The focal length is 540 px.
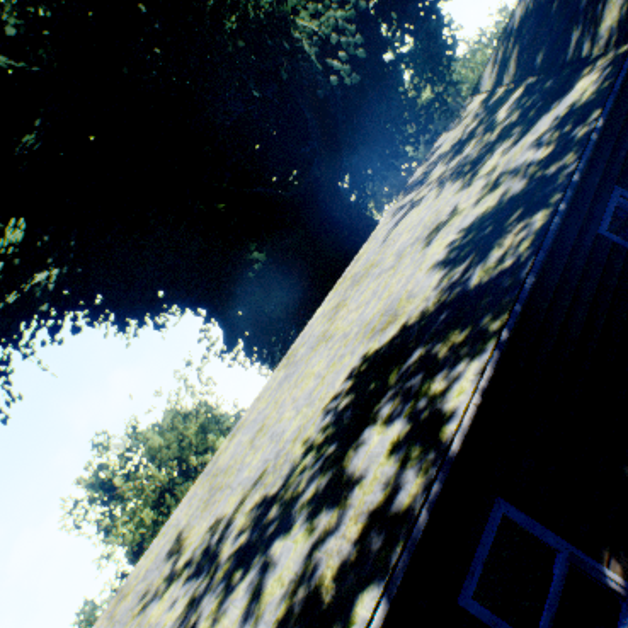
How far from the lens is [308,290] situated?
22576 mm

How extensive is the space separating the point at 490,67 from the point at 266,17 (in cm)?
660

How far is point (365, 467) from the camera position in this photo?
17.5ft

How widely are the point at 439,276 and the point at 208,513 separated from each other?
188 inches

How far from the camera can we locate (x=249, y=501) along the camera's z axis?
7.29m

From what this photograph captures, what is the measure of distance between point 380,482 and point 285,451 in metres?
2.75

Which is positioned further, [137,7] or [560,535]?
[137,7]

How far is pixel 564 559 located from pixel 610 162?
5.67 m

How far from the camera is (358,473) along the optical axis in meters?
5.34

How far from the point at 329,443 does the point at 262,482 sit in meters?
1.42

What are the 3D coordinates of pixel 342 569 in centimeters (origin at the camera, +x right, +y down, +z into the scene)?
(23, 193, 451)

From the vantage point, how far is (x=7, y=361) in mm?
17060

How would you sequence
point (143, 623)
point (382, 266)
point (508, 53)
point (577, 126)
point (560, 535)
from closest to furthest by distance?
point (560, 535), point (577, 126), point (143, 623), point (382, 266), point (508, 53)

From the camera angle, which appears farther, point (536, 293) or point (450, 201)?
point (450, 201)

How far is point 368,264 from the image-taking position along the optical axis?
11.1 m

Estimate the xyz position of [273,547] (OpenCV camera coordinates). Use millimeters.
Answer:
(-395, 2270, 5804)

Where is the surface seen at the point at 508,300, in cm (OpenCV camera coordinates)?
(185, -15, 518)

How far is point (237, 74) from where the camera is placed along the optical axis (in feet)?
54.6

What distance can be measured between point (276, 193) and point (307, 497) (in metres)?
16.2

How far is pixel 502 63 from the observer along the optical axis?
1310 cm

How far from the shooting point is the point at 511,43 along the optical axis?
41.7 feet

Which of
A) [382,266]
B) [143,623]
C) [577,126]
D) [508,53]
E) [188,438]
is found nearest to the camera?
[577,126]
